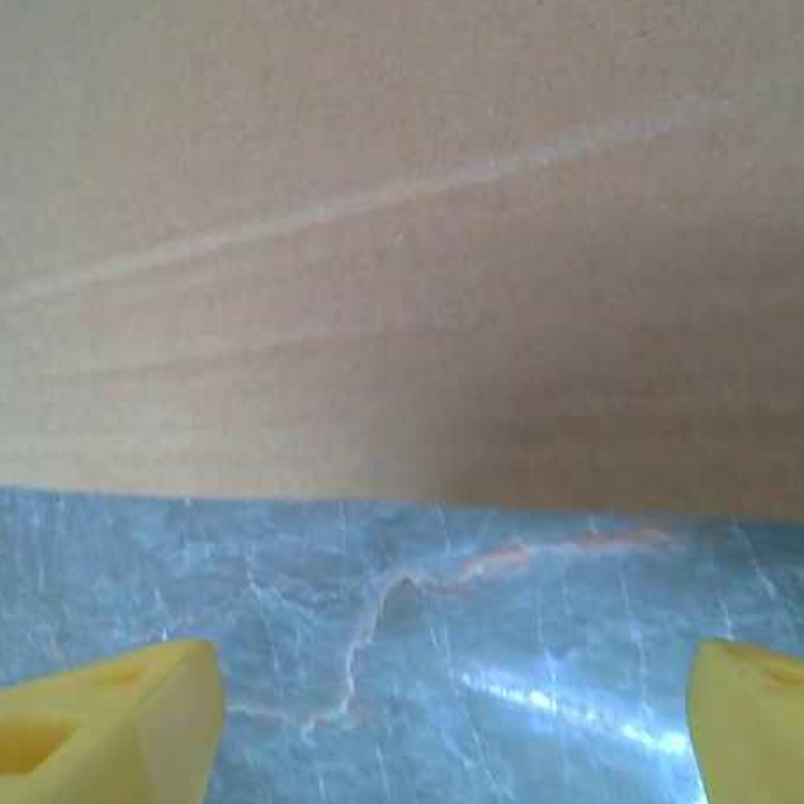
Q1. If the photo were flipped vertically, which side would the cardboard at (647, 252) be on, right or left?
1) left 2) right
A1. 2)

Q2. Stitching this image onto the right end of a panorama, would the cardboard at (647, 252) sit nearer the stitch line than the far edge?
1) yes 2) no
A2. 2)

